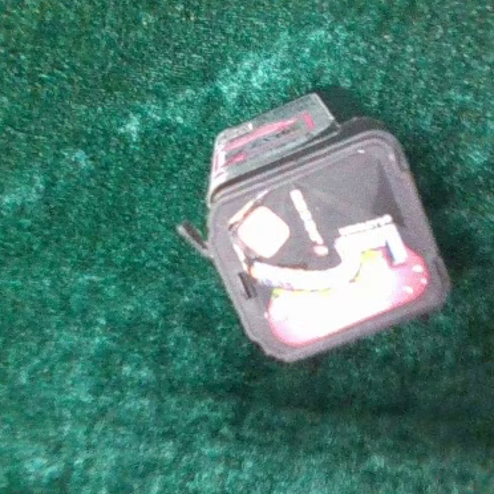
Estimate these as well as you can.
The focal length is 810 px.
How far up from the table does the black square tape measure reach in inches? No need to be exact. 3
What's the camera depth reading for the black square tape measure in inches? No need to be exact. 6
